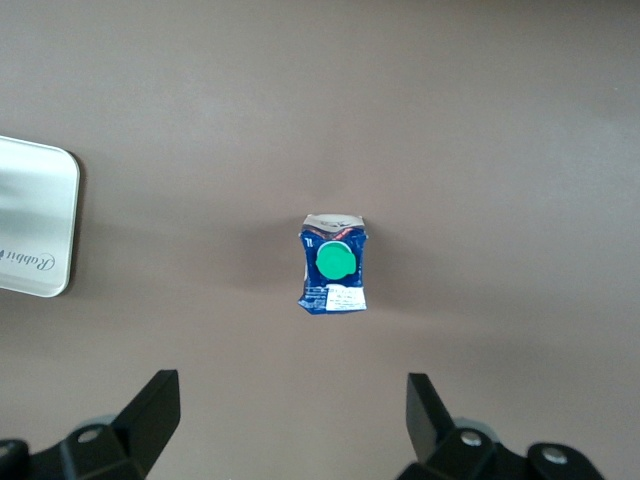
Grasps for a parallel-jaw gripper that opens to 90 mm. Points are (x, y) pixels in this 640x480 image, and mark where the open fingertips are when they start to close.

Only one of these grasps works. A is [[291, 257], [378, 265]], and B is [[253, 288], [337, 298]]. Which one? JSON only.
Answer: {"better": "A", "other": "finger_hits_object"}

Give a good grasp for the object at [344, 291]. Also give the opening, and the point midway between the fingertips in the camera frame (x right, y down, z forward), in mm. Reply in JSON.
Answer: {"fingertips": [[296, 267], [373, 268]], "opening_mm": 74, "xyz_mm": [12, 25, 371]}

